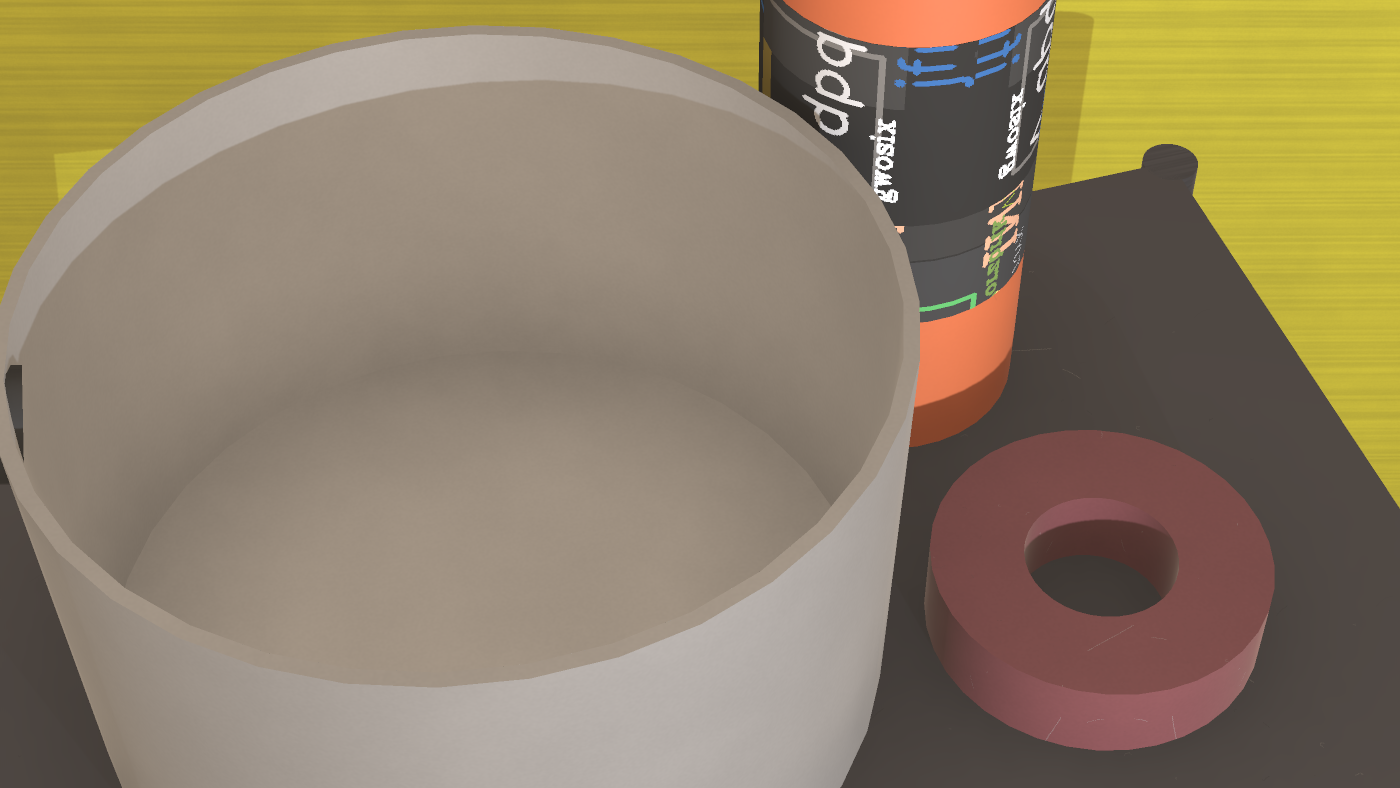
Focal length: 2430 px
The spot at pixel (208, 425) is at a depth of 0.537 m.
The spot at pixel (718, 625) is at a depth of 0.401 m.
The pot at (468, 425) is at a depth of 0.551 m.
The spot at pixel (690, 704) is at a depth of 0.412 m.
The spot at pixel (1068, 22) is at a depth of 0.922 m.
